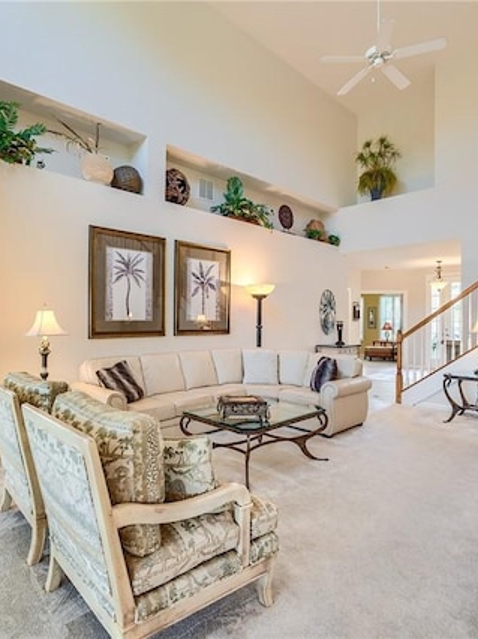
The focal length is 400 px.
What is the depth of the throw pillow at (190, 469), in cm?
165.7
